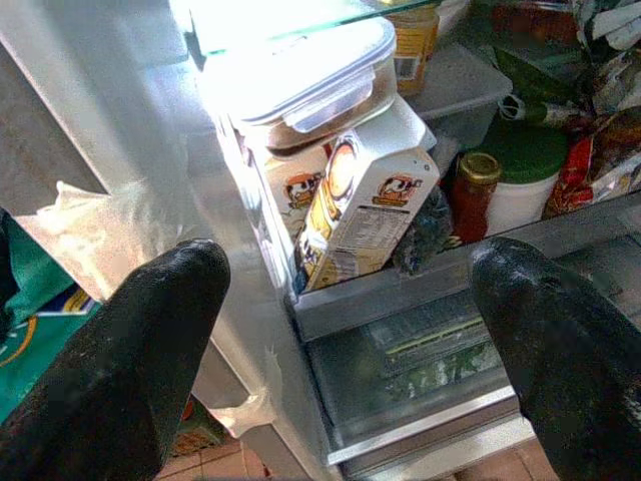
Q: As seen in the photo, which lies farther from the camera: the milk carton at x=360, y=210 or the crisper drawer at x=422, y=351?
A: The crisper drawer
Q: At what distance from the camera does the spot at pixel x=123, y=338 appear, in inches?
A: ~2.5 inches
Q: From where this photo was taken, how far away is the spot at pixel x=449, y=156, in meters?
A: ~0.374 meters
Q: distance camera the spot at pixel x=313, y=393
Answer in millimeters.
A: ~438 millimeters
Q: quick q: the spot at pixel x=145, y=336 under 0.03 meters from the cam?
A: No
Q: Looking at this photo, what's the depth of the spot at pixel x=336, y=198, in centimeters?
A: ~34.6 centimeters
